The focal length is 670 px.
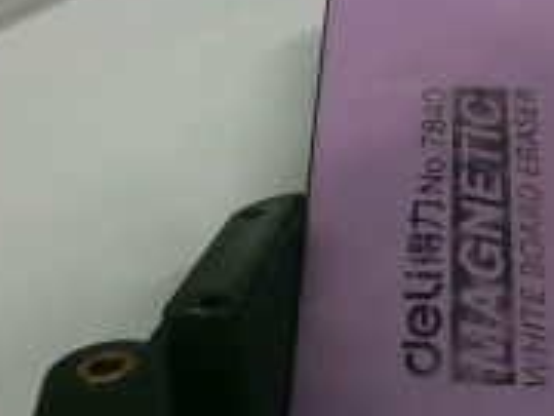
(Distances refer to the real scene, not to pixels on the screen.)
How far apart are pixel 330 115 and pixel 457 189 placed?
0.021m

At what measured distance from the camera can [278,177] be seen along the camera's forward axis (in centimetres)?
13.9

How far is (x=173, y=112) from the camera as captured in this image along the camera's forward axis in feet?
0.494

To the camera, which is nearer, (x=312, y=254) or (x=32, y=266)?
(x=312, y=254)

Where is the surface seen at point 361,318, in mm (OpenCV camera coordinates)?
(11, 14, 82)

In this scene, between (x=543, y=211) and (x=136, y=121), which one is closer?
(x=543, y=211)

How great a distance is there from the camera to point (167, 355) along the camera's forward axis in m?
0.072

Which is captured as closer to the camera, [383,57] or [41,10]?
[383,57]

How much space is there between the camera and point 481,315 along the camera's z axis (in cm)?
7.9

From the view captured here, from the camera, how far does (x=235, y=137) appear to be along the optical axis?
14.5 cm

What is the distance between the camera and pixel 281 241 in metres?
0.082

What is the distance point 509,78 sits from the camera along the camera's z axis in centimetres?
9.1

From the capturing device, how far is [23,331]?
137mm

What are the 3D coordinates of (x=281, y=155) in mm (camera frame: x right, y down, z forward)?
(1, -11, 140)

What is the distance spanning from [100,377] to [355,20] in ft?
0.202

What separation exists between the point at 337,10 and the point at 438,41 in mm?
16

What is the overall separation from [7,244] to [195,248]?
3.8 centimetres

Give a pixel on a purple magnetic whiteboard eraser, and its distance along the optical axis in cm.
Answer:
(472, 300), 8.0 cm
